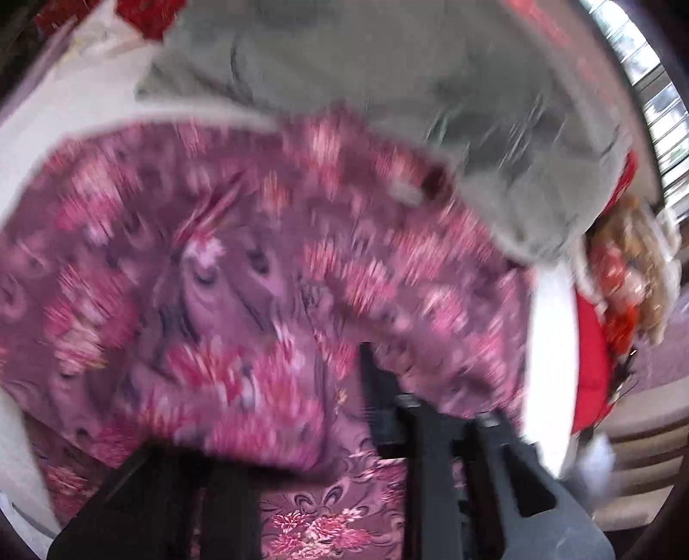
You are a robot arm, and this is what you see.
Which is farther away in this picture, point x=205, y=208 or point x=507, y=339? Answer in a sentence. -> That's point x=507, y=339.
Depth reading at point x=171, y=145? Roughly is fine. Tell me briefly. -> Around 128mm.
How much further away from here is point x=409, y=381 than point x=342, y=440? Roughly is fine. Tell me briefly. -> 32mm, approximately.
